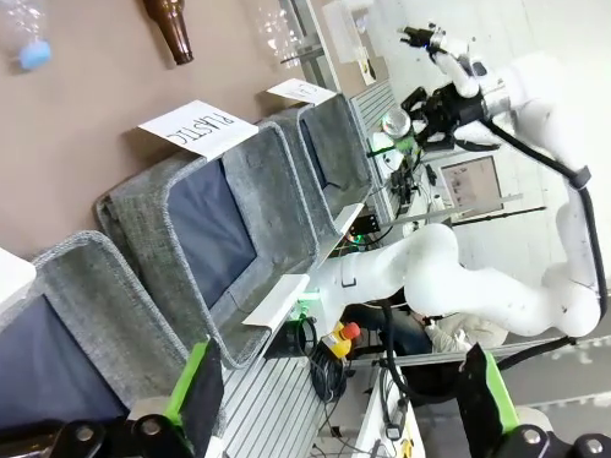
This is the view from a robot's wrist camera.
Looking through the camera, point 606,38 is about 195.0 cm away.
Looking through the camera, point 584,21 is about 195.2 cm away.
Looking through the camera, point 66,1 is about 40.3 cm away.
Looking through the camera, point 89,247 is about 32.7 cm away.
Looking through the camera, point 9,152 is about 32.7 cm away.
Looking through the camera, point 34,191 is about 35.6 cm away.
